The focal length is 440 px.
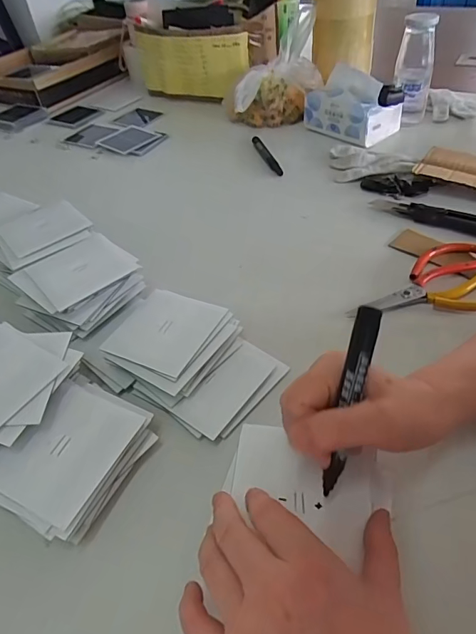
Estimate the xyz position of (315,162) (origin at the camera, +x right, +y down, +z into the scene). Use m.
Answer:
(0.123, -0.246, 0.681)

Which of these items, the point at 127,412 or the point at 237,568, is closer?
the point at 237,568

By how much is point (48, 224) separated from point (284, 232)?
29.0 cm

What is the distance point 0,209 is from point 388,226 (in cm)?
52.3

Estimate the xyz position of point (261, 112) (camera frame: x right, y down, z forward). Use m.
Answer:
(0.043, -0.369, 0.769)

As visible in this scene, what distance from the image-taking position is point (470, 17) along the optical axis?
1.20 m

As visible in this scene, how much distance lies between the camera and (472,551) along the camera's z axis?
0.970 ft

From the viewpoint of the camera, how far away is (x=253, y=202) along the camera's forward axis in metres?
0.62

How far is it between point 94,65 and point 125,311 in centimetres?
76.6

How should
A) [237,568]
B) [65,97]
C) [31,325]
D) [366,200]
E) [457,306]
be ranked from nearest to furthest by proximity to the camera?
1. [237,568]
2. [457,306]
3. [31,325]
4. [366,200]
5. [65,97]

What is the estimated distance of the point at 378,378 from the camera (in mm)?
266

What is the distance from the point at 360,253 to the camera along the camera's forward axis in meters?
0.53

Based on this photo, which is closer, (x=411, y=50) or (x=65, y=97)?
(x=411, y=50)

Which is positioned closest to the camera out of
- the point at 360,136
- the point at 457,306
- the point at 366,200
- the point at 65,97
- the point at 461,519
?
the point at 461,519

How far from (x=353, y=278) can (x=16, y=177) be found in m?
0.64

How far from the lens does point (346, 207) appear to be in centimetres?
59.0

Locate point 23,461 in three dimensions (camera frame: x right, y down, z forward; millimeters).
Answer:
(-153, 103, 327)

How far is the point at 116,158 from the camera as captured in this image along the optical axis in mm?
755

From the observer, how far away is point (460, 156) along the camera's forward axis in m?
0.62

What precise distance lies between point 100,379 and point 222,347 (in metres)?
0.12

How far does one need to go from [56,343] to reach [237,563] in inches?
9.32

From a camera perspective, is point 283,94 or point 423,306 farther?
point 283,94

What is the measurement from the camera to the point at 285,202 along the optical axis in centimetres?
60.4
